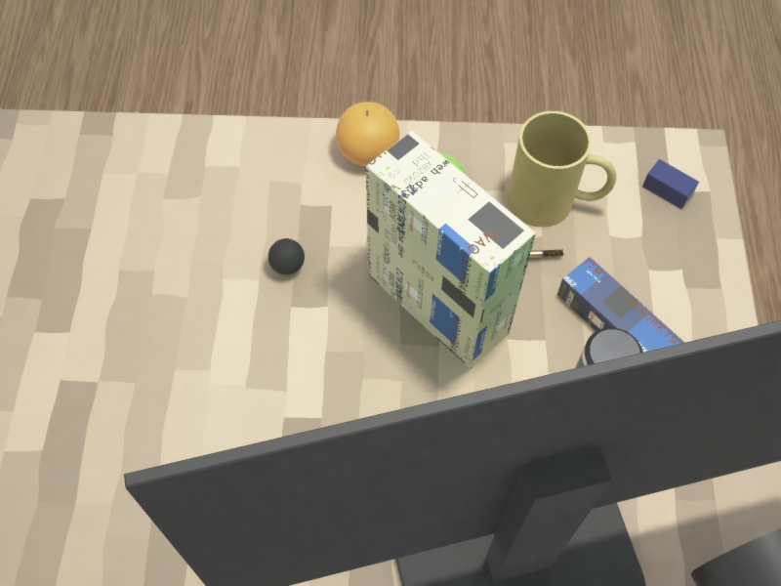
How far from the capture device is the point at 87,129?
1129 mm

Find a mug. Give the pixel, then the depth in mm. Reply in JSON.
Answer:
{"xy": [548, 185], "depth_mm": 996}

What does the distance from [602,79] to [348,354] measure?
1.59 m

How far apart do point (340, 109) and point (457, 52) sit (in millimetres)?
347

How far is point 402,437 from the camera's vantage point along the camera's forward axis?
1.767 feet

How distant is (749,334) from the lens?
544 mm

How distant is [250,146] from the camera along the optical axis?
111.9cm

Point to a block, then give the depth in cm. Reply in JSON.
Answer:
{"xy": [670, 184], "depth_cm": 106.4}

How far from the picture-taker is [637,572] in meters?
0.88

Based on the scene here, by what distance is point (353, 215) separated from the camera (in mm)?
1074

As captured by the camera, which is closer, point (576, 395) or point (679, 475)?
point (576, 395)

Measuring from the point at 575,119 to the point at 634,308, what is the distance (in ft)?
0.68

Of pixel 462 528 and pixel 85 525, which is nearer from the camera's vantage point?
pixel 462 528

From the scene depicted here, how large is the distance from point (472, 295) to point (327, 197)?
29.1 centimetres

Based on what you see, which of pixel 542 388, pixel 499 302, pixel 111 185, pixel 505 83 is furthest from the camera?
pixel 505 83

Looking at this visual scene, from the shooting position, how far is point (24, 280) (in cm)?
103.1

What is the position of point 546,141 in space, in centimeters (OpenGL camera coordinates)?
(17.2, 16.8, -104.6)

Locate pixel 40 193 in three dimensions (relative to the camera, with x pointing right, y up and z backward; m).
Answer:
(-0.402, 0.114, -1.085)

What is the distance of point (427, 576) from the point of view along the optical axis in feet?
2.87
